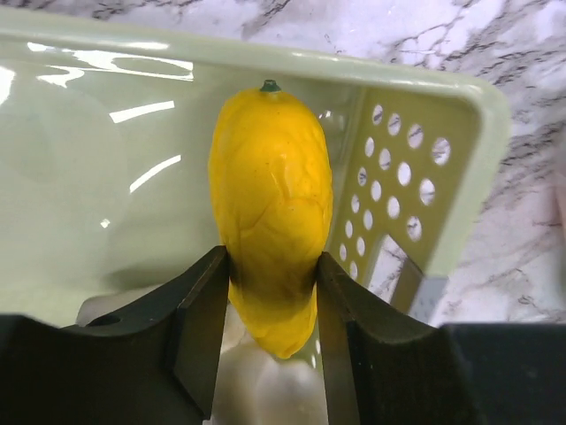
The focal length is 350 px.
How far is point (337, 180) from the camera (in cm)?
18.7
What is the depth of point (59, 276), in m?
0.192
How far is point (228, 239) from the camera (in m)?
0.128
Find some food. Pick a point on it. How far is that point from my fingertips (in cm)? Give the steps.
Where the fingertips would meet: pixel (270, 260), depth ≈ 14.9 cm
Food: pixel (270, 176), depth ≈ 10.9 cm
Ahead = object depth − fingertip depth = 10.9 − 14.9 = -4.0 cm
Right of the fingertips ≈ 0.2 cm
Down from the fingertips ≈ -3.1 cm
Distance = √(ahead² + right² + down²) = √((-4.0)² + 0.2² + (-3.1)²) = 5.1 cm
